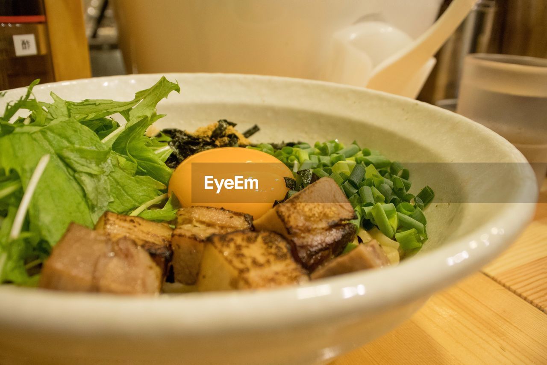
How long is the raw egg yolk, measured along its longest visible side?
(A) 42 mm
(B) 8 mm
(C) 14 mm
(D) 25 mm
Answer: A
